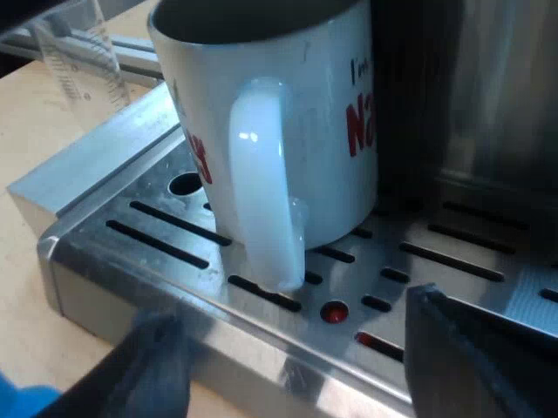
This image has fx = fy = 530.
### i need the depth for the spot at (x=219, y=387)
8.7 in

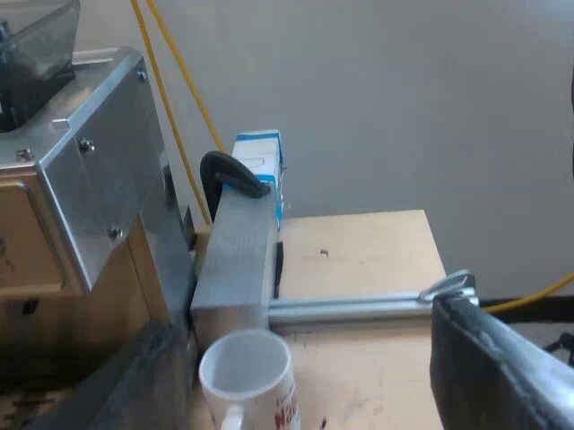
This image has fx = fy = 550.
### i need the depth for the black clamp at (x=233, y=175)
30.2 in

